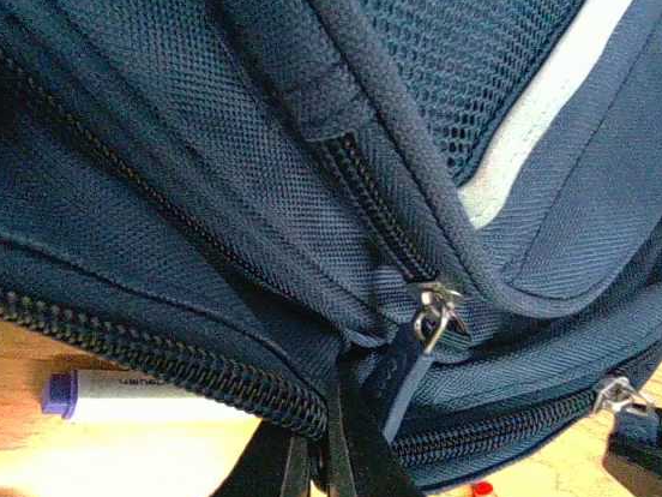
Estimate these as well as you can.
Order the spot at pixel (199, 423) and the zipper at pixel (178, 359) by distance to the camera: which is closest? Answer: the zipper at pixel (178, 359)
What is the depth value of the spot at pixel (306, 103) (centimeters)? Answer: 7.3 centimeters
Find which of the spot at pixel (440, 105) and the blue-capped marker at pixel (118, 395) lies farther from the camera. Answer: the blue-capped marker at pixel (118, 395)
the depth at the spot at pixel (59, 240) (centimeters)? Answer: 7.8 centimeters
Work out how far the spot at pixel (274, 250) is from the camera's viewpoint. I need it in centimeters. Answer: 9.1 centimeters
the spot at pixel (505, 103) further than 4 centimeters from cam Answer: yes
